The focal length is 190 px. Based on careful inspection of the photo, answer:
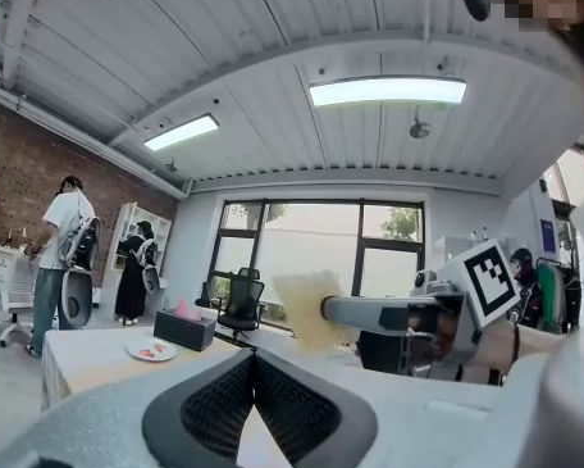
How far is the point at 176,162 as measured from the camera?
10.577 ft

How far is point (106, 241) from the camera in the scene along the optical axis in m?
2.45

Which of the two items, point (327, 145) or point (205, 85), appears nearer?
point (205, 85)

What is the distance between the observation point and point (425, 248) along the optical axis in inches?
104.08

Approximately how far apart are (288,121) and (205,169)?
6.817 ft

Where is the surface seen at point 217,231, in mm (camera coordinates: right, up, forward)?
(-1531, 72, 3787)

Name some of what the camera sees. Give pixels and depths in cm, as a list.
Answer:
- sponge (302, 309): 18.5 cm

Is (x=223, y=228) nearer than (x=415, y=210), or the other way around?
(x=415, y=210)

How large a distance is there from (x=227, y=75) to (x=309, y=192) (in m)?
2.17

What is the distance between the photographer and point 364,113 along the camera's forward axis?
1.99 metres

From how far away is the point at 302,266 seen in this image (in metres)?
3.14

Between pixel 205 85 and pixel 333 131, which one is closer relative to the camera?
pixel 205 85

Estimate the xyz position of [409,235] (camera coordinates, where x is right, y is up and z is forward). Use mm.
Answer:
(1802, 7, 2869)

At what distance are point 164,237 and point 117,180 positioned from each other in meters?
1.51

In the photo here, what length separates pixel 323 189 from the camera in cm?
317.0

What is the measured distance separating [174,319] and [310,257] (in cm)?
268.8

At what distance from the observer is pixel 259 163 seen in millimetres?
3192

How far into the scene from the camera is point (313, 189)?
3.22 m
